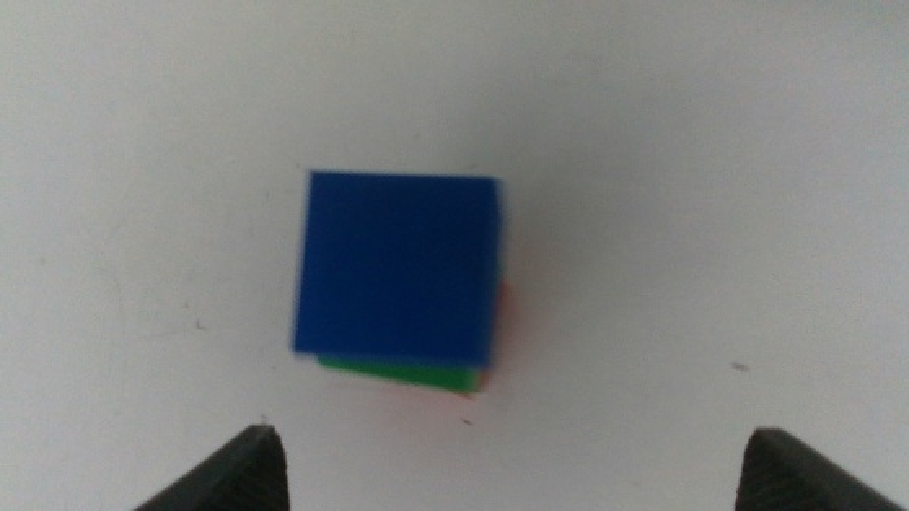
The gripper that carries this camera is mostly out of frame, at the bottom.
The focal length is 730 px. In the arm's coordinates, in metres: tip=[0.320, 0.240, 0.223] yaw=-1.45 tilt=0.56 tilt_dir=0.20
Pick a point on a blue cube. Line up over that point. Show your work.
Blue cube: pixel (398, 264)
Going straight down, the gripper lands at: (509, 469)
Error right in the image ≈ -0.027 m
Error up in the image ≈ 0.056 m
Image right, in the arm's axes = (cos(yaw), sin(yaw)) = (cos(-1.45), sin(-1.45)) = (0.121, -0.993)
Image up, in the arm's axes = (-sin(yaw), cos(yaw)) = (0.993, 0.121)
Move = error right × image right + error up × image up = -0.027 × (0.121, -0.993) + 0.056 × (0.993, 0.121) = (0.052, 0.034) m
Target = tip + move = (0.320, 0.240) + (0.052, 0.034) = (0.372, 0.274) m
Length of the move = √(0.052² + 0.034²) = 0.062 m
Lined up already (within 0.02 m)? 0.062 ≥ 0.02, so no
